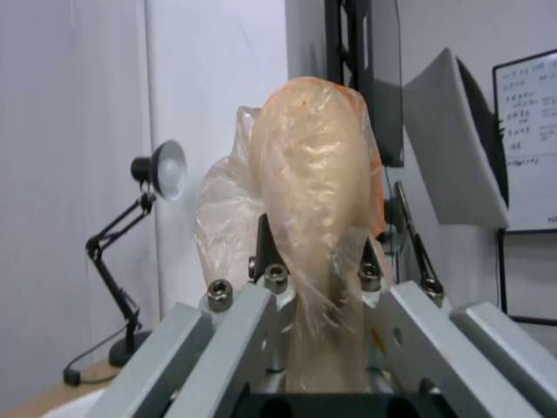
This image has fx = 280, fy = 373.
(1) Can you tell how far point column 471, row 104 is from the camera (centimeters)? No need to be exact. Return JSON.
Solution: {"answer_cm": 138}
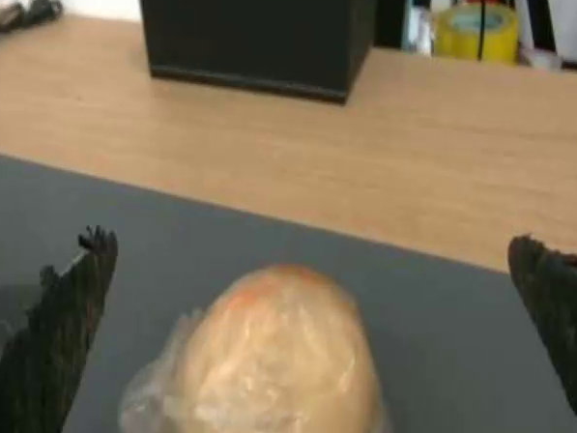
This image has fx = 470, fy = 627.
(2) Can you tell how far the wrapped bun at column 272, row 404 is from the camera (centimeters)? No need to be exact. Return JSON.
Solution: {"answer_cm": 15}
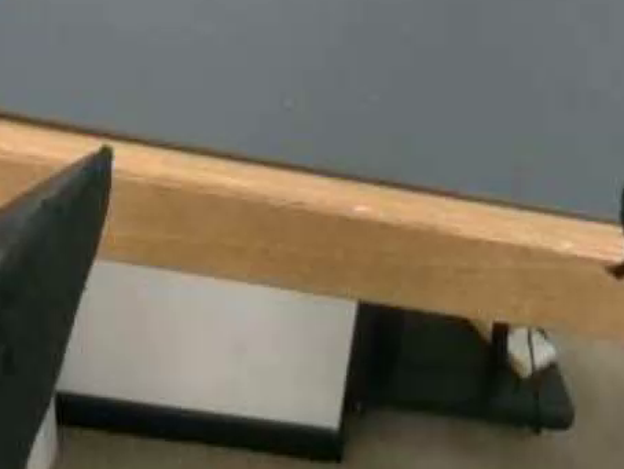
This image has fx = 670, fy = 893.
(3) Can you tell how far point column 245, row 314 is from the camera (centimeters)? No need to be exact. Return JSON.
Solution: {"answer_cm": 110}
